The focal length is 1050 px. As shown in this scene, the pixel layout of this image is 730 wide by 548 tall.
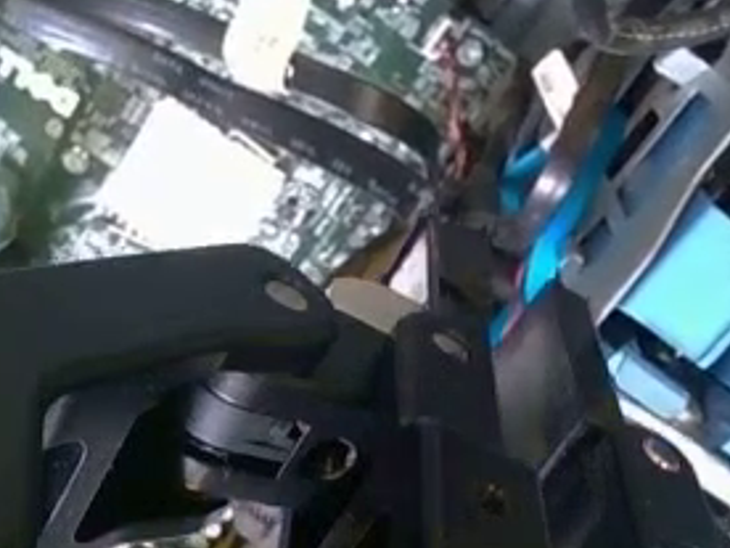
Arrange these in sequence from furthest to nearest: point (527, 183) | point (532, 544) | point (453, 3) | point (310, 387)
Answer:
point (453, 3), point (527, 183), point (310, 387), point (532, 544)

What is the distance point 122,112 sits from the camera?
0.332 meters

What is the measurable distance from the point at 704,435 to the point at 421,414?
127 millimetres

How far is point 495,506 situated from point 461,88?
0.797 feet

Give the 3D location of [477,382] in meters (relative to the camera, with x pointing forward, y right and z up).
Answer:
(0.113, 0.012, -0.012)

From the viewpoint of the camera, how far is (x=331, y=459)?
10.8cm

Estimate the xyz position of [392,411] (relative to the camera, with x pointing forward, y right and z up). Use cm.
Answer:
(10.5, 0.3, -1.4)

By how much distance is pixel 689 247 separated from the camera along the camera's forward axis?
19.4 cm

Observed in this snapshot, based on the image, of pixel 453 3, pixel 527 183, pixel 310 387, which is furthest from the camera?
pixel 453 3

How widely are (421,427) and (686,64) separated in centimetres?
16.2

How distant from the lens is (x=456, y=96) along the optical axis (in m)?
0.320

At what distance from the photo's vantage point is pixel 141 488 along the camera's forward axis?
10.2cm

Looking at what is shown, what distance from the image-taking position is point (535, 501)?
9.1cm

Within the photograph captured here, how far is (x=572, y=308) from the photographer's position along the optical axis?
0.486 feet

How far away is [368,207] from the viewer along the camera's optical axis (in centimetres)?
33.9

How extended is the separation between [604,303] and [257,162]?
0.156 metres

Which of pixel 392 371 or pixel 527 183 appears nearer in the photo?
pixel 392 371

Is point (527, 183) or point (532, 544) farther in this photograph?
point (527, 183)

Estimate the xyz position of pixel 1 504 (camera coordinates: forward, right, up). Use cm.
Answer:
(7.1, -2.4, -1.5)

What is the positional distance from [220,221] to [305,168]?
0.104 feet

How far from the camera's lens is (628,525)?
106 millimetres

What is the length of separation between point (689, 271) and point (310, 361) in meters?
0.110

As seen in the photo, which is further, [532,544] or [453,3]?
[453,3]
